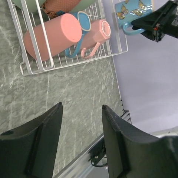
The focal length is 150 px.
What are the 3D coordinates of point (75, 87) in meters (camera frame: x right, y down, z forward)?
(-0.049, -0.006, 0.547)

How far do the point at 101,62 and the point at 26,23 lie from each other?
370 mm

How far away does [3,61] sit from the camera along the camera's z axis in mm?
358

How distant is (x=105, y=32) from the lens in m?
0.44

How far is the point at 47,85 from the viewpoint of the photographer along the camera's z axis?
1.483 ft

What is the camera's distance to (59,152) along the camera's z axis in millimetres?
471

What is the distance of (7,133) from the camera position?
0.07 m

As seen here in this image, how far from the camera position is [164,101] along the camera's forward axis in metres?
0.73

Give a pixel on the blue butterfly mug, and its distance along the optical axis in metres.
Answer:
[133, 10], 0.460 metres

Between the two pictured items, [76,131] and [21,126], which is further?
[76,131]

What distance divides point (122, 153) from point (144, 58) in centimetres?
74.0

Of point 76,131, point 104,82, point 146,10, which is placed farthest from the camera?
point 104,82

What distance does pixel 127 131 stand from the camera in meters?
0.08

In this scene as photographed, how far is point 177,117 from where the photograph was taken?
2.366 ft

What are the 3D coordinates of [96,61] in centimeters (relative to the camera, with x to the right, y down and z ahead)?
(3.3, -12.2, 65.5)

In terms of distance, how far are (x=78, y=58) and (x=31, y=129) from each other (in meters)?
0.51

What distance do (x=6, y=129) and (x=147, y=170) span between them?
38.8cm

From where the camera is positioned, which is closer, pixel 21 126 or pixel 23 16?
pixel 21 126
